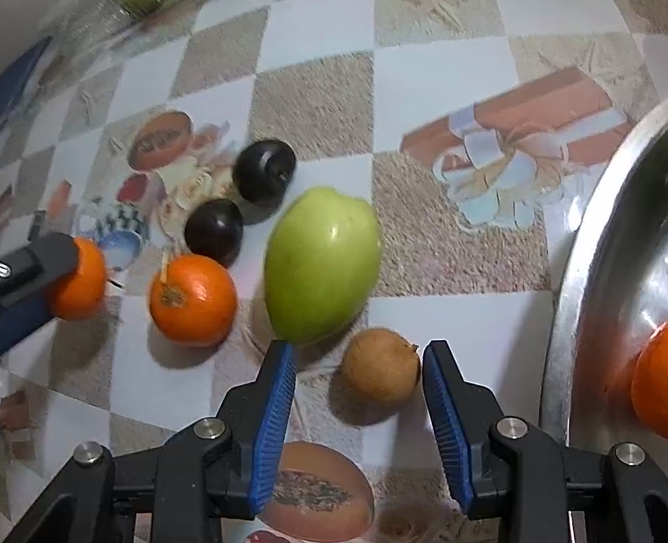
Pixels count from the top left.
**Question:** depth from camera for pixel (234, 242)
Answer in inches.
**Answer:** 6.4 inches

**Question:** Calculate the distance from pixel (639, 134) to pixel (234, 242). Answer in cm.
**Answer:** 15.4 centimetres

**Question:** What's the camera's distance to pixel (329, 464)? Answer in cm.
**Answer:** 13.6 centimetres

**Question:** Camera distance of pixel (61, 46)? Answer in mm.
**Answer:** 355 millimetres

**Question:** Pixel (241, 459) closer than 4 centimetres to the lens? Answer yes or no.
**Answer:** no

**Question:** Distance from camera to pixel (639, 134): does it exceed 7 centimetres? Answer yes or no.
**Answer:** yes

